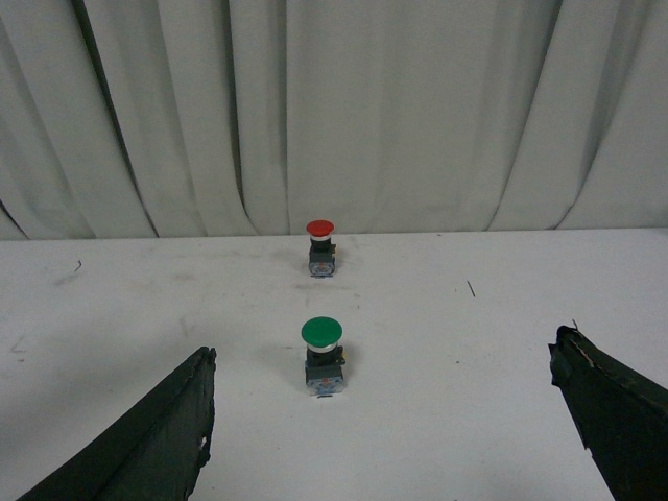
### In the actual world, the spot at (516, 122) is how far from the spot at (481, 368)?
36.0 centimeters

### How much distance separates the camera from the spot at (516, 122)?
59.1 centimeters

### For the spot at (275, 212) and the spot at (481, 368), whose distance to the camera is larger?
The spot at (275, 212)

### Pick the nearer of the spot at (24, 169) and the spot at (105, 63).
The spot at (105, 63)

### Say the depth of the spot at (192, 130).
58.2 centimeters

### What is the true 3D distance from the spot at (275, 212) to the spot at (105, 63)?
30.5 centimeters

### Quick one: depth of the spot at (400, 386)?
42.7 centimeters

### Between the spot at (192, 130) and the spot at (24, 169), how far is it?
29.5 centimeters

